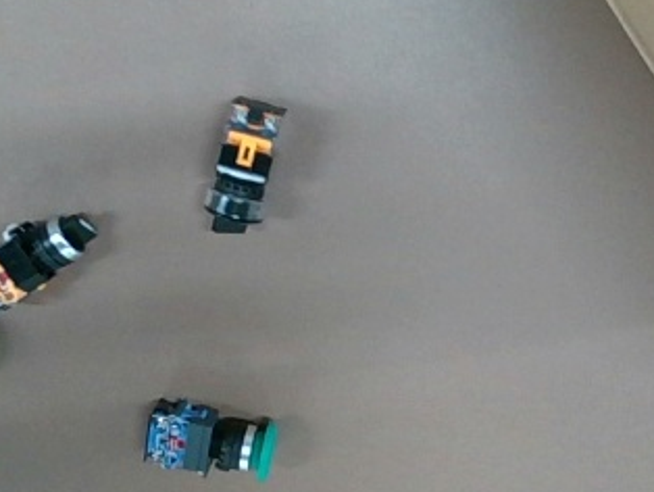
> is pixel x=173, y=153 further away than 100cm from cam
no
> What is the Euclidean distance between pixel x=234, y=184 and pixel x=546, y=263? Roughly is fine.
19cm
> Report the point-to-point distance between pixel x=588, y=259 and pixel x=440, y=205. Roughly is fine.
10cm
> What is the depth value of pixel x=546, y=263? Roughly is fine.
49cm
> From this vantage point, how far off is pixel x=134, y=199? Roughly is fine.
49cm
